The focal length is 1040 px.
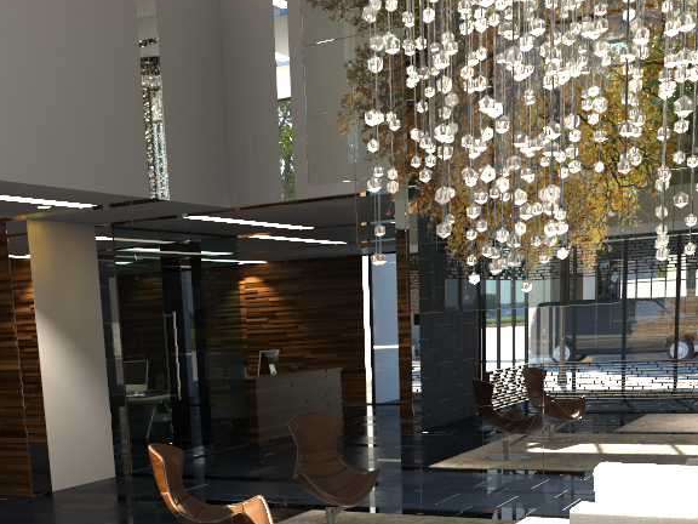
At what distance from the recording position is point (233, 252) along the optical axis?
1439cm

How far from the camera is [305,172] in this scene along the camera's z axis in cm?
1070

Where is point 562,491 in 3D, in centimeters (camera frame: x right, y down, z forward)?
(195, 204, 945)

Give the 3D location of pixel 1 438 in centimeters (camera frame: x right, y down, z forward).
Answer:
(-362, 176, 1066)

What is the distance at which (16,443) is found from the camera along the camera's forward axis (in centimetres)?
1059

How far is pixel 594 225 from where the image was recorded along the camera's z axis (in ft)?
28.0

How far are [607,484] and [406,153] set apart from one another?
14.9 ft

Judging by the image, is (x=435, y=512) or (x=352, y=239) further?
(x=352, y=239)

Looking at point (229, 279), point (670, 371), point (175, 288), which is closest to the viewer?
point (670, 371)

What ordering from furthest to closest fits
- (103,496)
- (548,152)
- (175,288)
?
(175,288), (103,496), (548,152)

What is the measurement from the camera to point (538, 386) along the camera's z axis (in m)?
9.59

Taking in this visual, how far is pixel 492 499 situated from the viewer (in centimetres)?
929

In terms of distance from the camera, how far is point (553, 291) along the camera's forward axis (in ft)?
28.3

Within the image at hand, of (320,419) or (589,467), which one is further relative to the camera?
(589,467)

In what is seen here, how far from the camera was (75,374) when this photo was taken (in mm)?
11318

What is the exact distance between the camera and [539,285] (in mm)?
8687

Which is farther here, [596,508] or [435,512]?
[435,512]

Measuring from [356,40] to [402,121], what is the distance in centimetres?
79

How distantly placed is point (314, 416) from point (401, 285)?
2.18 meters

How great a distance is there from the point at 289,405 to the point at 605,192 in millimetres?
7902

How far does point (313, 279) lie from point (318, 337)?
1092mm

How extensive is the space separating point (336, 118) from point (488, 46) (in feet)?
4.54

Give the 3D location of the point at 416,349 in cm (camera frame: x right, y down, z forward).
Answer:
(64, 82, 1013)
